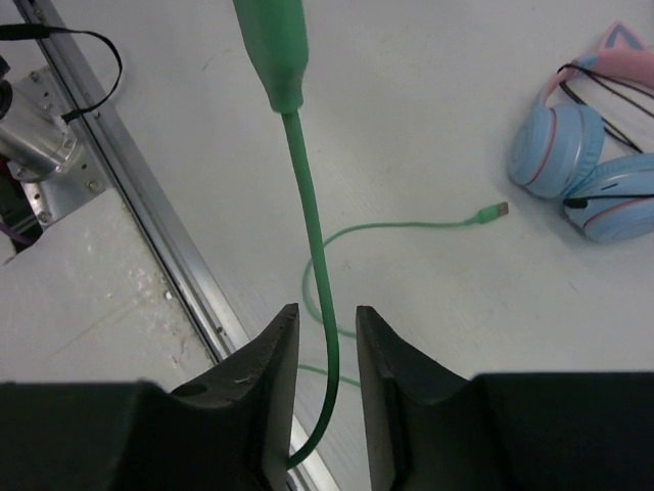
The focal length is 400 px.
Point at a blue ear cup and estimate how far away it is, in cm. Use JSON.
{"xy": [559, 140], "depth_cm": 32.3}
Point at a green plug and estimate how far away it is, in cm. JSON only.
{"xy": [273, 30], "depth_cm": 9.5}
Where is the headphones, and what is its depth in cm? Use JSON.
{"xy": [607, 196], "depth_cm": 30.5}
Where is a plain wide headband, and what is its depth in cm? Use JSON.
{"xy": [623, 56], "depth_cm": 39.2}
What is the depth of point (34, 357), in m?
0.39
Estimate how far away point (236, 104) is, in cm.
45.4
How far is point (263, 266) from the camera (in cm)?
39.9
